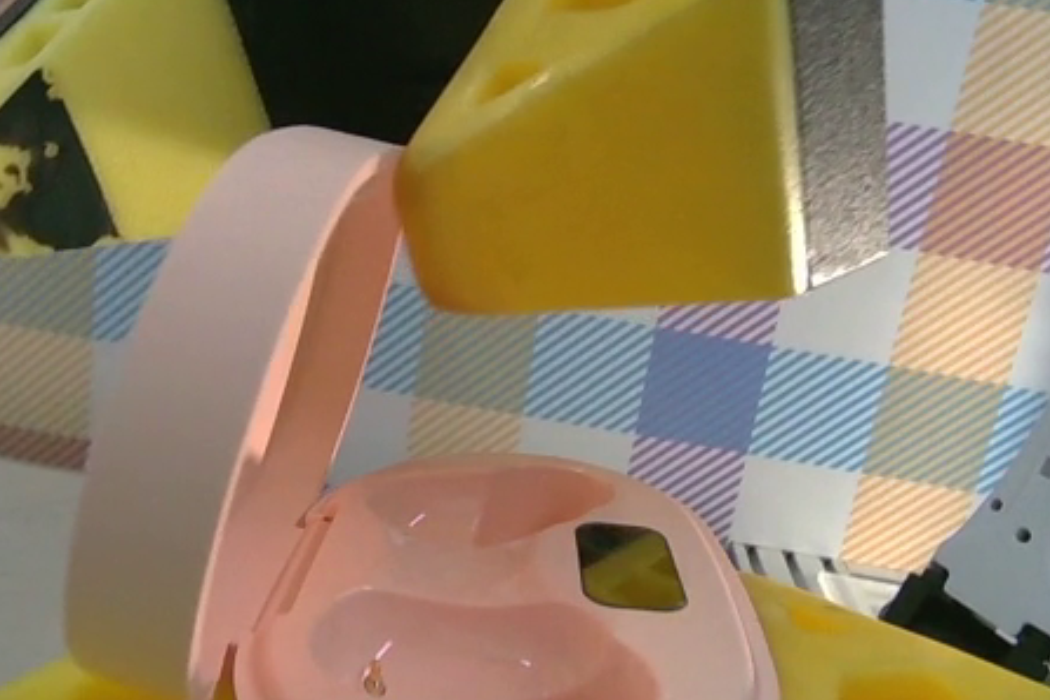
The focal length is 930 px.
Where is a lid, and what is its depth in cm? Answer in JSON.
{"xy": [224, 416], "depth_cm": 6.7}
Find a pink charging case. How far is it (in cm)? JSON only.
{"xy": [475, 649], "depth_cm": 7.8}
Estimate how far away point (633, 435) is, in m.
0.718
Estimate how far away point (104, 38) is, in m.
0.135
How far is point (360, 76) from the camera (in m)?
0.178
